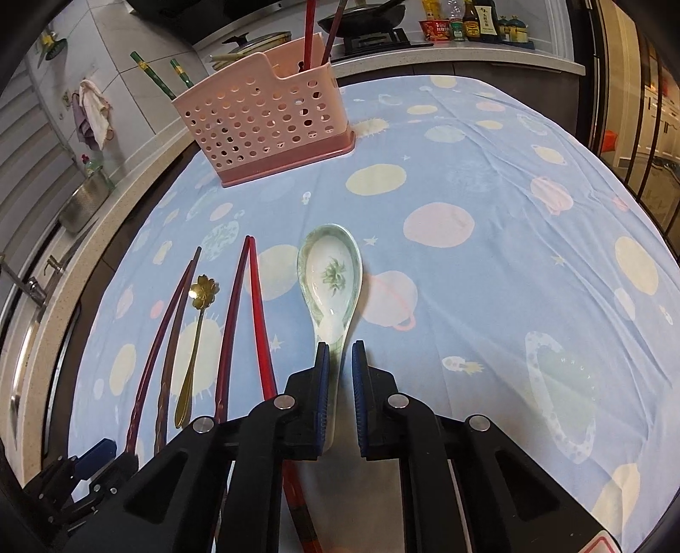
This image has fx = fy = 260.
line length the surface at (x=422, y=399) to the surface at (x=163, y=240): 34 centimetres
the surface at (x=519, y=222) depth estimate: 15 centimetres
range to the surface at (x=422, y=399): 11 centimetres
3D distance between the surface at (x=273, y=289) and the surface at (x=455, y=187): 16 centimetres
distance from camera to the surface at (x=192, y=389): 15 centimetres
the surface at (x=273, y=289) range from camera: 17 centimetres
